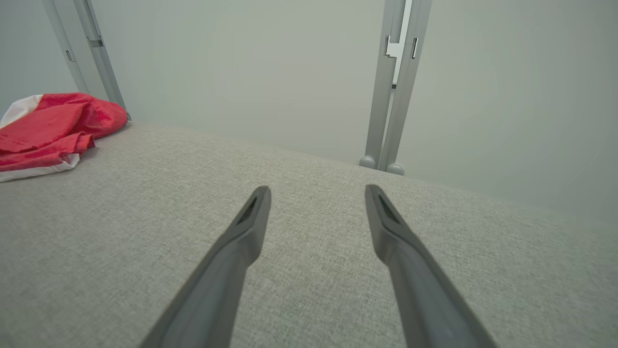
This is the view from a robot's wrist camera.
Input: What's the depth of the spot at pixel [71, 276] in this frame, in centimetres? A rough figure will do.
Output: 15
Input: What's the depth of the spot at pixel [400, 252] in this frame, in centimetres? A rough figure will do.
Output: 7
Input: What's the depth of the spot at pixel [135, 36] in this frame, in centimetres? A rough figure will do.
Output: 76
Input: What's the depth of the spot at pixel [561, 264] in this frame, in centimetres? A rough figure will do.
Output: 16
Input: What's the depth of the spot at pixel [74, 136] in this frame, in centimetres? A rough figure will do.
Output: 28
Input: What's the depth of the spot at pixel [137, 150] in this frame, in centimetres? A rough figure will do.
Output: 31
